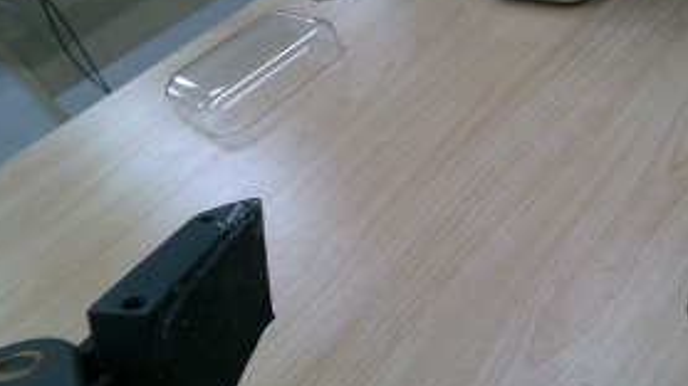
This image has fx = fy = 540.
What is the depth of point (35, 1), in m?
1.374
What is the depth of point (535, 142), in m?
0.305
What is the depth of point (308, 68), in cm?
42.0
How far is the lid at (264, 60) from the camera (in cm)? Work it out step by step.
Physical span ≈ 13.0 cm
Edges: (191, 122), (314, 18)
Span in the image = √((314 - 191)² + (122 - 18)²) = 161 px
Distance = focal length × physical span / span in the image = 540 × 13.0 / 161 = 43.6 cm
